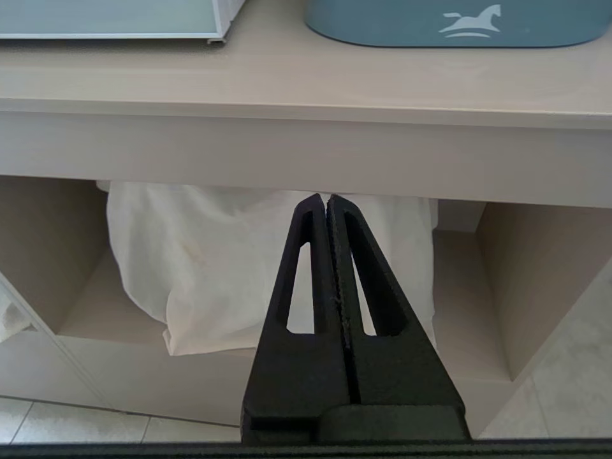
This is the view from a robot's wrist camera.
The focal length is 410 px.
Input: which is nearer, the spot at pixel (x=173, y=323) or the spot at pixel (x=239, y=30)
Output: spot at pixel (x=239, y=30)
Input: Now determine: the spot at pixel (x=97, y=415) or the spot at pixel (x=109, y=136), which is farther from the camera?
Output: spot at pixel (x=97, y=415)
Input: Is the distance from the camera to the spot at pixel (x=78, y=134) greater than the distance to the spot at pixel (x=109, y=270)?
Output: no
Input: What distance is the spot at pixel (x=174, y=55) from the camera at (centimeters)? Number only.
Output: 43.7
